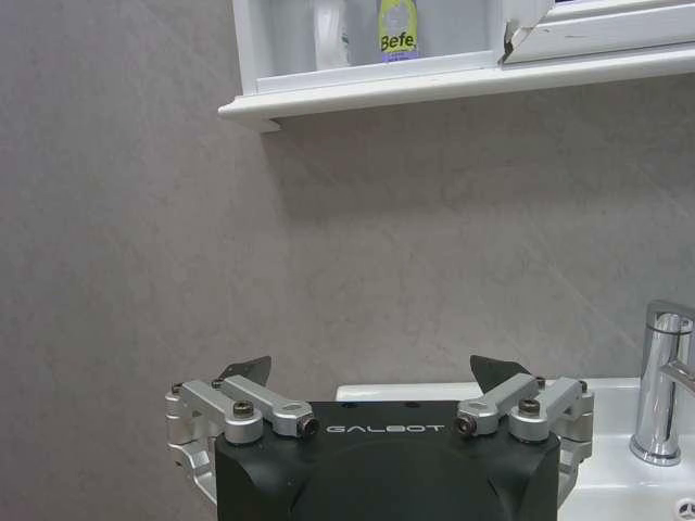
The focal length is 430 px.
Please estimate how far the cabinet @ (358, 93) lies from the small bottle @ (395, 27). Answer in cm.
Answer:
Around 9.7 cm
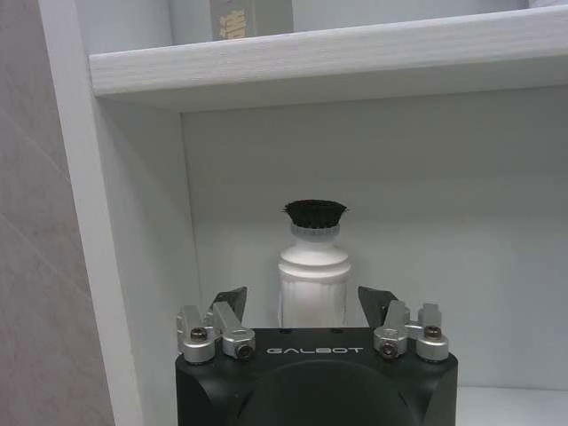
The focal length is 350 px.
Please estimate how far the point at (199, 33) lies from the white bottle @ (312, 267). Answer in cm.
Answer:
Around 16.6 cm
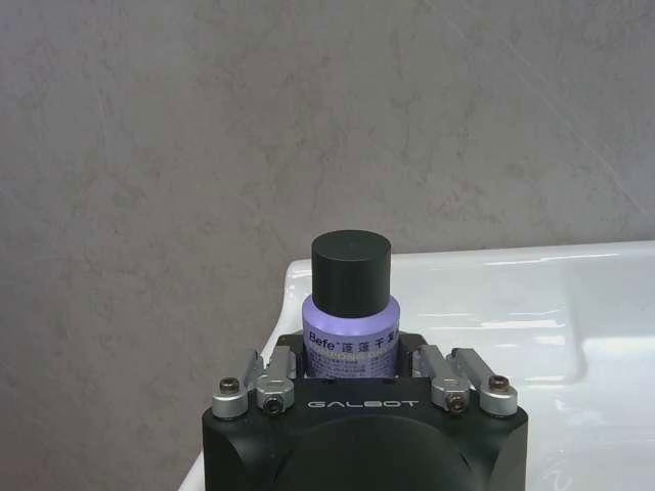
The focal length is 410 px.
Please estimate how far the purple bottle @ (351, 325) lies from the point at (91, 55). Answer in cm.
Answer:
Around 32.1 cm
